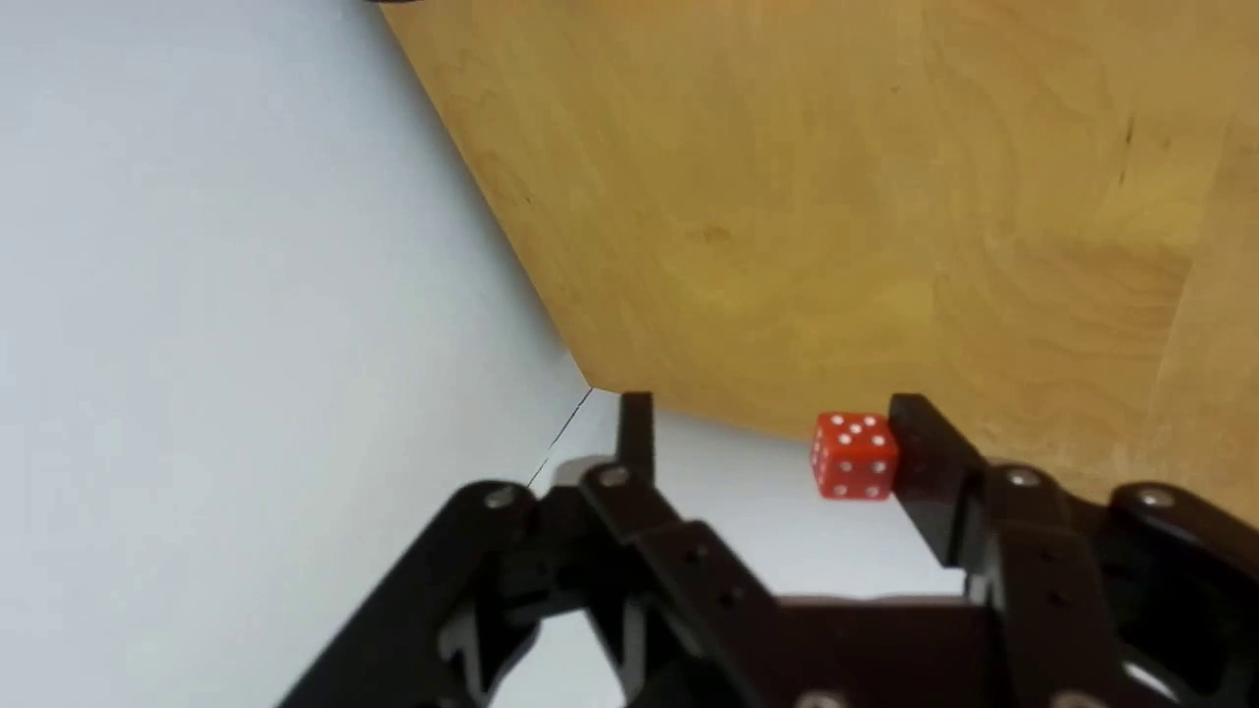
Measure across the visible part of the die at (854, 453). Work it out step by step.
Actual size ≈ 1.9 cm
Edge pixels: (853, 499), (856, 413)
Apparent size = √((856 - 853)² + (499 - 413)²) = 86 px
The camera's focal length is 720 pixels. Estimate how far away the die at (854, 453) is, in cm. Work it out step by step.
Depth = focal length · actual size / apparent size = 720 · 1.9 / 86 = 15.9 cm
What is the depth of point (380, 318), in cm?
49.9
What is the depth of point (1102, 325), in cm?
32.6
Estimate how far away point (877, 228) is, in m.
0.347
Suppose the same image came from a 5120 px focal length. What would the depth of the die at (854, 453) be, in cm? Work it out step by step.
Depth = focal length · actual size / apparent size = 5120 · 1.9 / 86 = 113.1 cm
